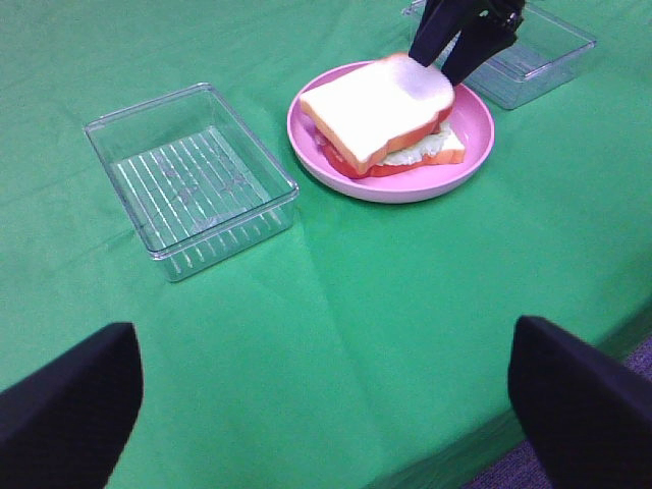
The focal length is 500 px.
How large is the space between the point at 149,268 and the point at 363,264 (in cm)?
18.5

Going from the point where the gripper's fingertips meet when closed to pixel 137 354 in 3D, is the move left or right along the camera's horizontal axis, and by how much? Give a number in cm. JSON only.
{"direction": "left", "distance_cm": 4.4}

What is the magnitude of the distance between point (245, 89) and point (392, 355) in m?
0.372

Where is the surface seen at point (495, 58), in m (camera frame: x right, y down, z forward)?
(0.218, -0.208, 0.642)

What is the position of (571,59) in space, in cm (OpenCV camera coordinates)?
(27.9, -18.4, 57.2)

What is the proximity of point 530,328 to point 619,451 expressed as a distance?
0.105 feet

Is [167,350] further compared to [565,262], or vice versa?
[565,262]

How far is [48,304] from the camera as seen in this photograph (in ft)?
1.354

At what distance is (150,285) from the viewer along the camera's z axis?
42.3cm

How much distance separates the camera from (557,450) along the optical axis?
3.98 inches

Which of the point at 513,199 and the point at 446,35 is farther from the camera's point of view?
the point at 513,199

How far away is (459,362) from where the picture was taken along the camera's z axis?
0.379 metres

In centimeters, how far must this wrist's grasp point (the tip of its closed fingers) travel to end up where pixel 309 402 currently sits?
25.7

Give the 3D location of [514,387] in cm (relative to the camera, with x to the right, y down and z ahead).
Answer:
(4.5, 3.9, 11.9)

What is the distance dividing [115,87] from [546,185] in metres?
0.497

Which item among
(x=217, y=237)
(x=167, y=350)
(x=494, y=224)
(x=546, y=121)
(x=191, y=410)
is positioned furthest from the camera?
(x=546, y=121)

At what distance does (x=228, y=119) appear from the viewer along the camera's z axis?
1.682ft

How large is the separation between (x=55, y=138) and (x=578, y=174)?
1.797ft

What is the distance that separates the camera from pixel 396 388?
36.6 centimetres

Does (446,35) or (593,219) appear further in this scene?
(593,219)

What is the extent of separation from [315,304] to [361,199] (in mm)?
117

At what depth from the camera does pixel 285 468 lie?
33.2 centimetres

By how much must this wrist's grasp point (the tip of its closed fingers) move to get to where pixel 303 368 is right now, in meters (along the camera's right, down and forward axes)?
(-0.015, 0.077, 0.255)

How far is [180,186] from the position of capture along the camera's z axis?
0.498m

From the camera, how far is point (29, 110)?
578mm

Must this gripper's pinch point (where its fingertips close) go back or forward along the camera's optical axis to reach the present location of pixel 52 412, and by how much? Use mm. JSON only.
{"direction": "back", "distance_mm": 37}

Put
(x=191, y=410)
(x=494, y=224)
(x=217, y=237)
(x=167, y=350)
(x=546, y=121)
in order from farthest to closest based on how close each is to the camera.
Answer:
(x=546, y=121)
(x=494, y=224)
(x=217, y=237)
(x=167, y=350)
(x=191, y=410)
